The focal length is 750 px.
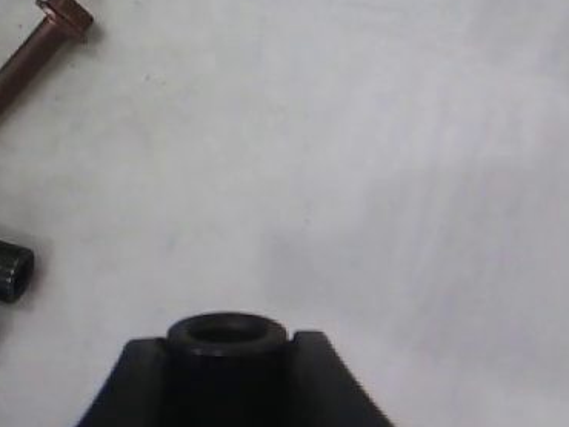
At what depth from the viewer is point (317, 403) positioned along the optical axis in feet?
0.314

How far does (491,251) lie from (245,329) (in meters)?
0.144

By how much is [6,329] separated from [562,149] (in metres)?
0.184

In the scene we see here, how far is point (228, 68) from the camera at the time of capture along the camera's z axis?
24.4 cm

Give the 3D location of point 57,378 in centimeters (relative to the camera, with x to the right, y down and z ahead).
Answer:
(-7.2, 5.2, 23.8)

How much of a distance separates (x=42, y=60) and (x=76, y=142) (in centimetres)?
2.9

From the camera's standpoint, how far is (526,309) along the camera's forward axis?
0.243m

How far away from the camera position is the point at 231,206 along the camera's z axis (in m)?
0.242

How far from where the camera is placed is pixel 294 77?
0.802ft

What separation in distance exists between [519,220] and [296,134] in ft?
0.243

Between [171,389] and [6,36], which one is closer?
[171,389]

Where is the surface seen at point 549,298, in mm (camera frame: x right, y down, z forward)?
(81, 26, 244)

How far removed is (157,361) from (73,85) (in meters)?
0.158

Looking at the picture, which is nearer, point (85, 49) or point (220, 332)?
point (220, 332)

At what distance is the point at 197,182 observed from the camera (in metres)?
0.242

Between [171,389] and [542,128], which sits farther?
[542,128]

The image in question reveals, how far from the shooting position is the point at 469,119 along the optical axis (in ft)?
0.799

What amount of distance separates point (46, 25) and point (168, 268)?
3.44 inches

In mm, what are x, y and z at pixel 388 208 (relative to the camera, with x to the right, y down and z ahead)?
(33, -2, 243)

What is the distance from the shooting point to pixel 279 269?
24.2cm

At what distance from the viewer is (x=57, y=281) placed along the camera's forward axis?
239 millimetres
